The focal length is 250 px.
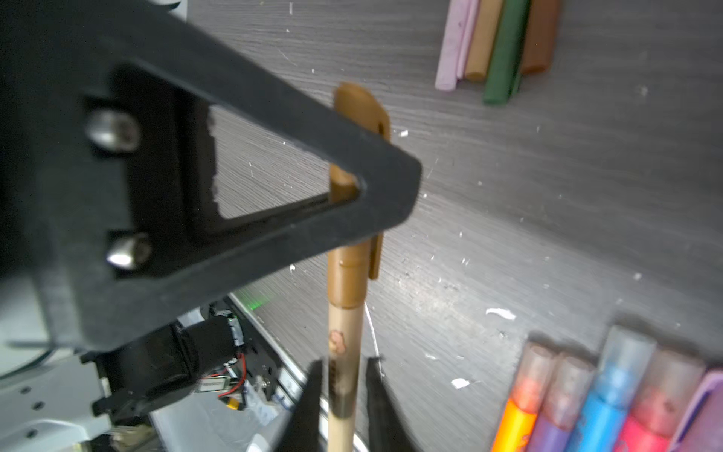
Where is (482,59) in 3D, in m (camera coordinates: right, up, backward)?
(0.079, 0.092, -0.147)

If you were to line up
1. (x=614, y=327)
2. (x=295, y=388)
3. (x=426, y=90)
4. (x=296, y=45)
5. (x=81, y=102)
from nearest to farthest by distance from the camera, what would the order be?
1. (x=81, y=102)
2. (x=614, y=327)
3. (x=426, y=90)
4. (x=296, y=45)
5. (x=295, y=388)

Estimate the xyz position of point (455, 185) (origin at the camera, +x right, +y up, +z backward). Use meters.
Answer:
(0.074, 0.028, -0.175)

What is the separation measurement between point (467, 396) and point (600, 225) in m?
0.14

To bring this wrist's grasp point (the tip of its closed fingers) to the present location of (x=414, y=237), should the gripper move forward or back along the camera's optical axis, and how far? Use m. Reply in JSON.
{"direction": "forward", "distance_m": 0.102}

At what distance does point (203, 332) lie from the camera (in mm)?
321

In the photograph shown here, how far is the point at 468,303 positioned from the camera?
17.7 cm

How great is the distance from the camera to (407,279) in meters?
0.20

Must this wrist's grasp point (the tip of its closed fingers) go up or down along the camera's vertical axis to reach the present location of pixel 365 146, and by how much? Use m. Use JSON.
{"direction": "up", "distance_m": 0.068}

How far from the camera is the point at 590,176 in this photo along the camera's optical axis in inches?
5.26

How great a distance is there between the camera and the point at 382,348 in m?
0.23

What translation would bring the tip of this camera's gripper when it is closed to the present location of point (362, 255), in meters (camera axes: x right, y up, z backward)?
(0.005, 0.043, 0.016)

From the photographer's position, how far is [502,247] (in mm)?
161

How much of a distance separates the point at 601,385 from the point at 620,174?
3.98 inches

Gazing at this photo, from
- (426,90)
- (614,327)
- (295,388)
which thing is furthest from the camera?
(295,388)

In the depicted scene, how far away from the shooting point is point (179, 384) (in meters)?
0.28

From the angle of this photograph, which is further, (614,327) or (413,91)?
(413,91)

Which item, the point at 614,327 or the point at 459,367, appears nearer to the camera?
the point at 614,327

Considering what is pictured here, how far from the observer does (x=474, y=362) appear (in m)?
0.18

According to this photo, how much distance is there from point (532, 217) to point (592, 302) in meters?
0.05

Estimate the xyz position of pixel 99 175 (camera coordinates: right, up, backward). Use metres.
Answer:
(-0.045, 0.009, -0.046)

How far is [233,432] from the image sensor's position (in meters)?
0.41

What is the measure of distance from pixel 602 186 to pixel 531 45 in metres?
0.08

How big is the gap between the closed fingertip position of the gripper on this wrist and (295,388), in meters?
0.25

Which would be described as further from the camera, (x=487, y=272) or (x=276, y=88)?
(x=487, y=272)

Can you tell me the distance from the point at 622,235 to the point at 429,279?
0.11m

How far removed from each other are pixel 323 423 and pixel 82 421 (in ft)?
0.97
